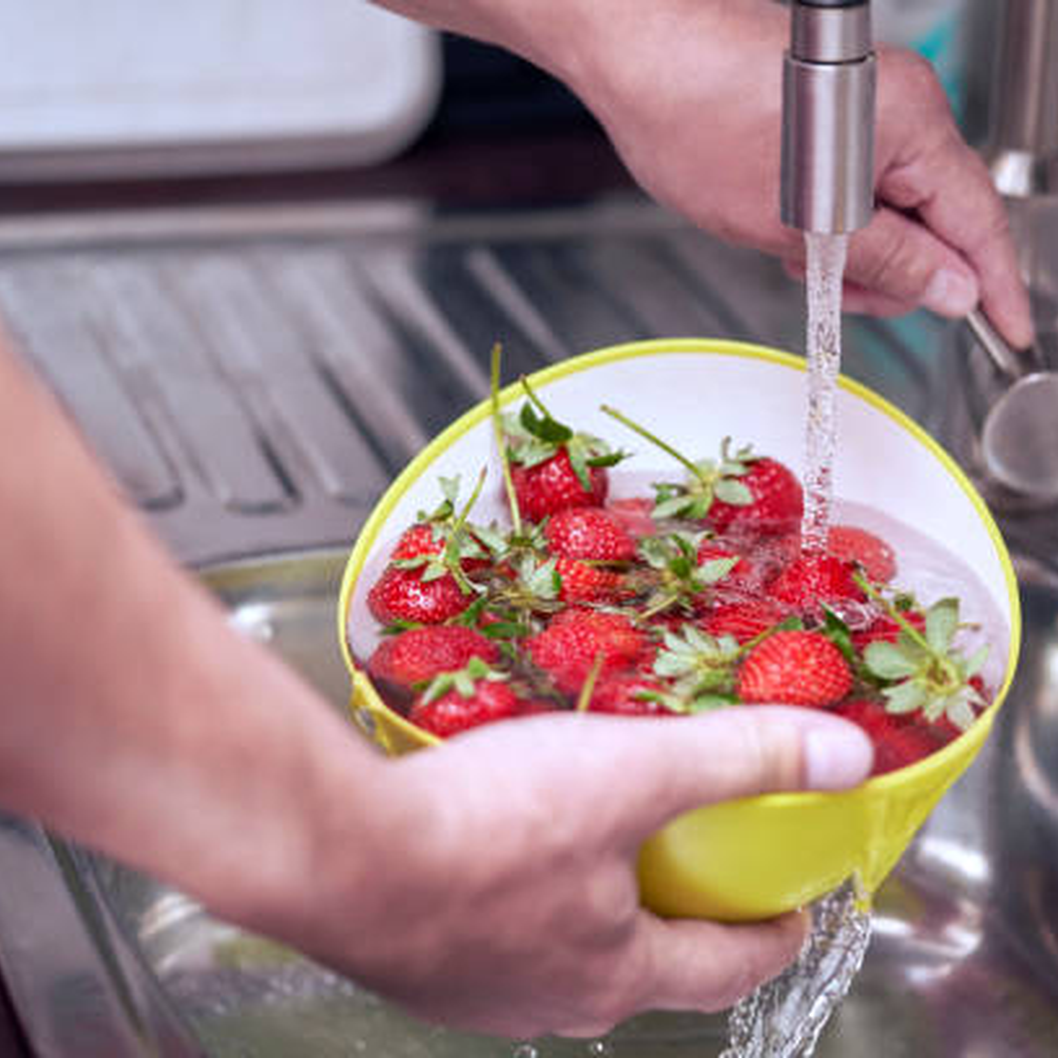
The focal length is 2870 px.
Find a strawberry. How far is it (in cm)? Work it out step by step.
Pixel: (727, 488)
Edges: (600, 408), (802, 514)
Span in pixels = √((802 - 600)² + (514 - 408)²) = 228 px
Real span ≈ 6.5 cm
Distance = focal length · real span / span in pixels = 2870 · 6.5 / 228 = 81.8 cm
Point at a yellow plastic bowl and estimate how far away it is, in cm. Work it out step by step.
Pixel: (698, 418)
Edges: (569, 361), (895, 859)
Span in pixels = √((895 - 569)² + (859 - 361)²) = 595 px
Real span ≈ 16.5 cm
Distance = focal length · real span / span in pixels = 2870 · 16.5 / 595 = 79.6 cm
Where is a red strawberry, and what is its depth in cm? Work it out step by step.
Pixel: (426, 654)
Edges: (369, 672), (486, 639)
Span in pixels = √((486 - 369)² + (672 - 639)²) = 122 px
Real span ≈ 3.1 cm
Distance = focal length · real span / span in pixels = 2870 · 3.1 / 122 = 72.9 cm
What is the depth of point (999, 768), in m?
0.93
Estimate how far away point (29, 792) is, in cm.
59.8
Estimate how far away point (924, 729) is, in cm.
71.5
